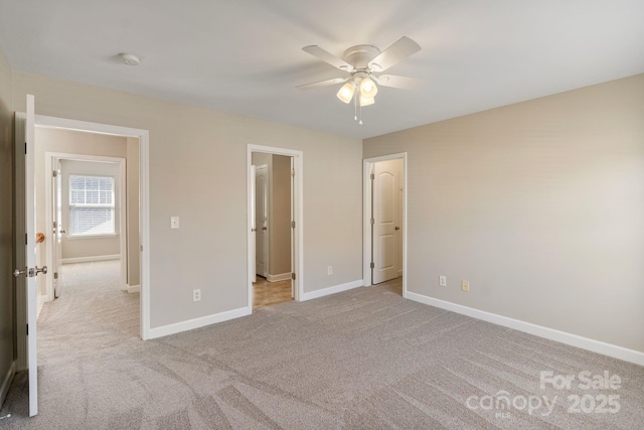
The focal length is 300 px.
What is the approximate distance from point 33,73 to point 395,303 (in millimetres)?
4348

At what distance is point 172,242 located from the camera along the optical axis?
3.11 m

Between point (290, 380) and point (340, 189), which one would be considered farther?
point (340, 189)

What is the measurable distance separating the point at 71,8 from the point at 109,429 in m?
2.38

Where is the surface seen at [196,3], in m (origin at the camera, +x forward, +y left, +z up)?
(1.59, 0.66, 1.11)

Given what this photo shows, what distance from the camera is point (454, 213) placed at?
12.3ft

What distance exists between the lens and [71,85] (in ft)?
8.41

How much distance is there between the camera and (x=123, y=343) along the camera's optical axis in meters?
2.88

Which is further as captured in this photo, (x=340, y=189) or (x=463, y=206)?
(x=340, y=189)

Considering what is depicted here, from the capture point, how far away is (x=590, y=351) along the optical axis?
8.89 feet

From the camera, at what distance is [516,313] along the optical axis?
3.21 meters

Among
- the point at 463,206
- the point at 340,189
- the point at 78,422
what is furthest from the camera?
the point at 340,189

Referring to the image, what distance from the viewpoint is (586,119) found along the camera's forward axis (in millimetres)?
2732

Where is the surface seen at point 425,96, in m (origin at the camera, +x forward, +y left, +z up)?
(2.93, -1.01, 1.16)

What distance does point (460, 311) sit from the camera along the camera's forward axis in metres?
3.68

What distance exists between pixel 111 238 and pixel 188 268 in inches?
238

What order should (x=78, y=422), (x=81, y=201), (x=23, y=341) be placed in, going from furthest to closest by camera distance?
(x=81, y=201) > (x=23, y=341) > (x=78, y=422)

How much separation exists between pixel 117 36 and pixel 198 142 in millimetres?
1402

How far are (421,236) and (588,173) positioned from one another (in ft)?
6.09

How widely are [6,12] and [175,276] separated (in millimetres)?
2302

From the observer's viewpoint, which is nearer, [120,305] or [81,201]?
[120,305]

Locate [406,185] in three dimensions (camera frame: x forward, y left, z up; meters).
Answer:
(4.23, -1.18, 0.41)

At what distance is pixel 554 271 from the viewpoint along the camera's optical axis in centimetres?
294
